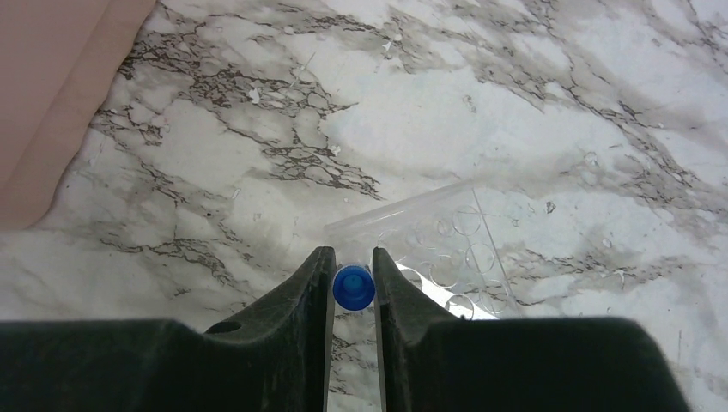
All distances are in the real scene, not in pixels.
(1) Between point (450,265) and point (482,160), how far is it?
Solution: approximately 6.7 centimeters
(2) I'd like the distance from the camera to point (172,294).
Solution: approximately 18.5 centimeters
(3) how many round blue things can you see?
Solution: just one
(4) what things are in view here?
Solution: black gripper fingers, a small blue round object, a clear plastic piece with circles, something flat and pinkish, a marbled surface
(5) What's the camera's distance to the dimpled tray at (446,245)?
Solution: approximately 20.9 centimeters
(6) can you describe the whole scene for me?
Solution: a black gripper is reaching over a white marbled surface with dark grey veins, with a small blue round object between its fingers. just past the fingertips there's a clear plastic piece with circular shapes in it. a flat pinkish thing pokes in at the top left corner.
